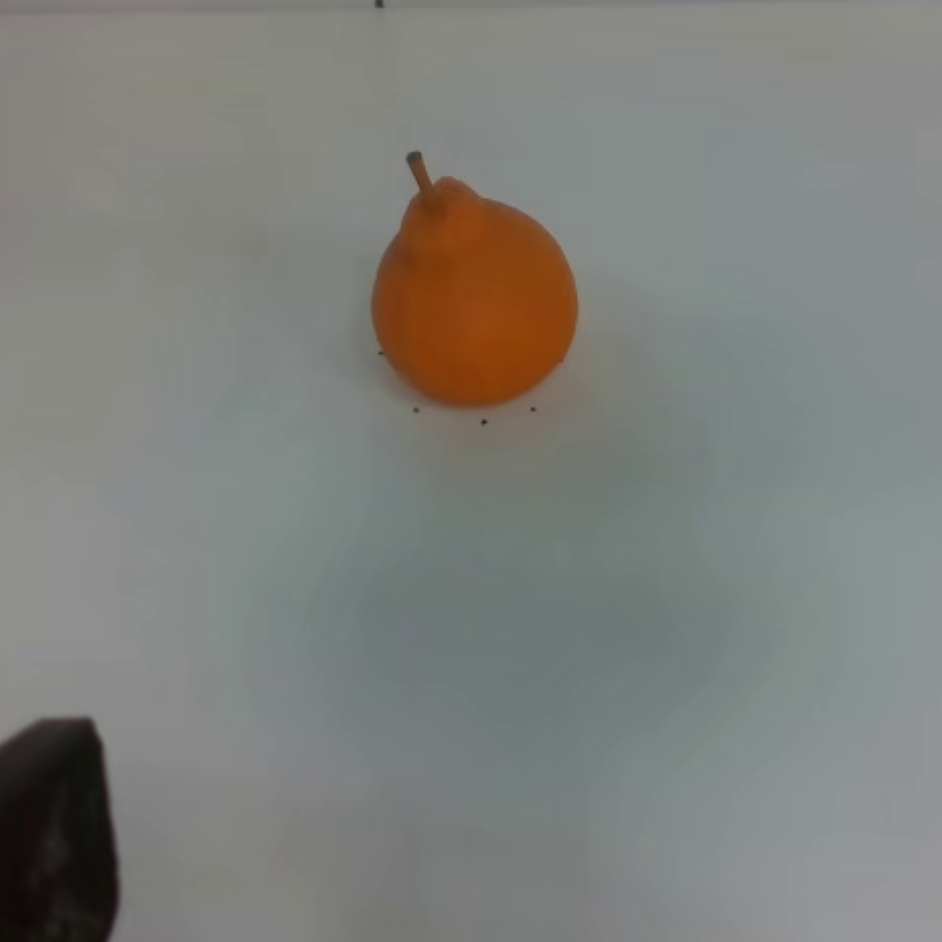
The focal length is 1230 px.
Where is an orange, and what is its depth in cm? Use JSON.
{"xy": [477, 300], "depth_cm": 44.0}
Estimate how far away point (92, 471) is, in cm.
45.8
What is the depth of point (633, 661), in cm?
40.5
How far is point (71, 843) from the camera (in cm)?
11.9
